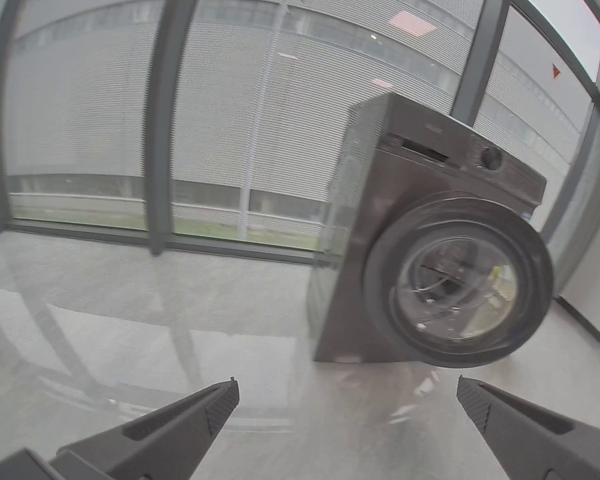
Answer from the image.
closer: point (515,240) or point (287,91) = point (515,240)
closer: point (361,284) or point (178,167) = point (361,284)
depth at point (499,122) = 1015 millimetres
point (310,176) range from camera = 1226 millimetres
